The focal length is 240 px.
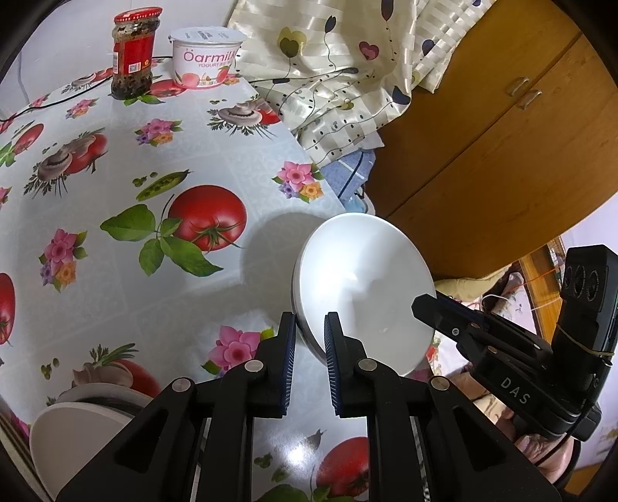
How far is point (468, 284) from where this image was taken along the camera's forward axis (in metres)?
0.708

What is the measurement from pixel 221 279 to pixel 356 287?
10.4cm

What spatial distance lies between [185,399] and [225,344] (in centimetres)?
9.8

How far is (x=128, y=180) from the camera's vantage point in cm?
16.6

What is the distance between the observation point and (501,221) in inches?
22.74

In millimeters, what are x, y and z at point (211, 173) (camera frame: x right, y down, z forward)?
(-92, -82, 205)

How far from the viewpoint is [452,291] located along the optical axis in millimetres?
717

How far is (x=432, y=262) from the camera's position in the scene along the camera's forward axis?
850 mm

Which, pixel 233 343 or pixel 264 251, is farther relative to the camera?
pixel 264 251

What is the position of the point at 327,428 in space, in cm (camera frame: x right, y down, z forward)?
(1.6, 13.3, 15.3)

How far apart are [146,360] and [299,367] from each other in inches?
4.45

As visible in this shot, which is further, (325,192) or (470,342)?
(325,192)

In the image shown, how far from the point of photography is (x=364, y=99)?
1.313ft

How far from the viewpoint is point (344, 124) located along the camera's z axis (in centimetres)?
41.8

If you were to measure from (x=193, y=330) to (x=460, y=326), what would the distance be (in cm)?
18.1

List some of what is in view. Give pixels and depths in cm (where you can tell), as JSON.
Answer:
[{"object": "dark-rimmed bowl", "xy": [77, 421]}, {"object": "flowered tablecloth", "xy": [116, 162], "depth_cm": 16.6}, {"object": "sauce jar", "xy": [133, 54]}, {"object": "white plate", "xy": [367, 278], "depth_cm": 18.2}, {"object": "yogurt tub", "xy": [207, 58]}, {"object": "curtain", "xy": [348, 58], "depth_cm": 36.7}]

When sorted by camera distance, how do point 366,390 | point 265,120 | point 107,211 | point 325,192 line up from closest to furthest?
point 366,390, point 107,211, point 325,192, point 265,120

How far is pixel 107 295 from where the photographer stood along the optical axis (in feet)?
0.418
